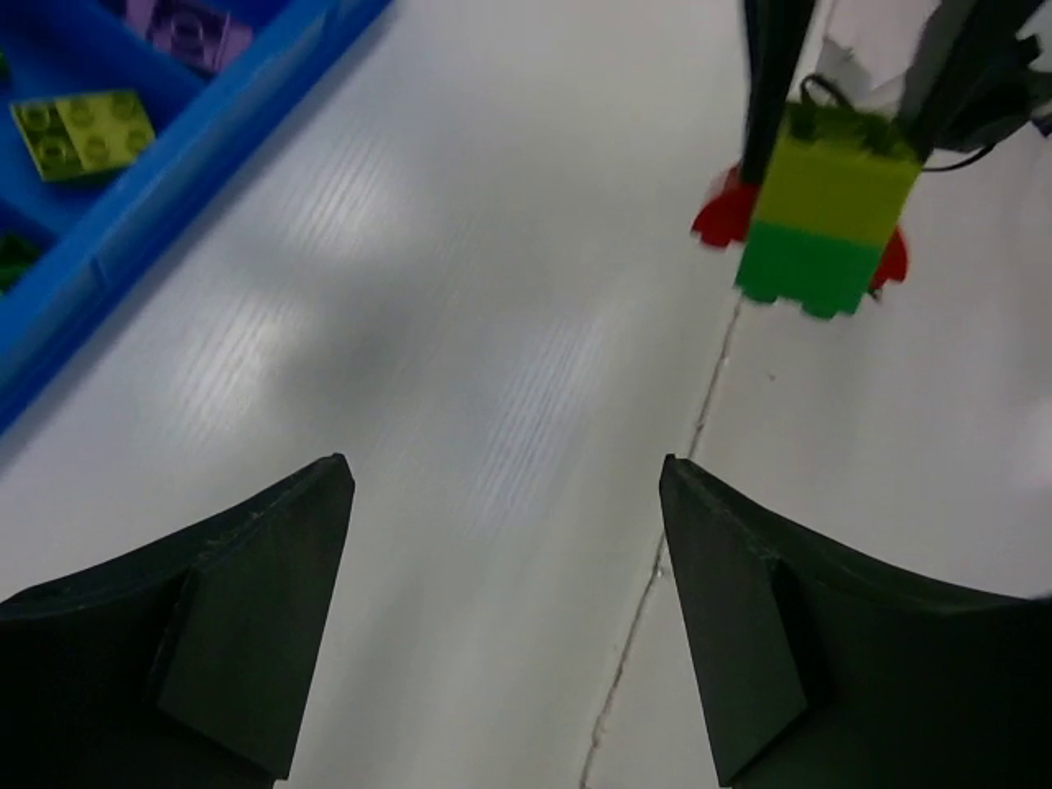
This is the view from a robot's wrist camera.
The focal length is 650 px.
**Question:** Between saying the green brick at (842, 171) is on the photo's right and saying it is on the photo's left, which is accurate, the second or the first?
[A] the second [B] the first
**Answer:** B

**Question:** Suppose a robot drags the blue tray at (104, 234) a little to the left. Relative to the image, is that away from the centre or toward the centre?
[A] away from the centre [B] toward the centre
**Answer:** A

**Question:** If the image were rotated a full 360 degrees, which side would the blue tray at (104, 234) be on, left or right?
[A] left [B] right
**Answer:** A

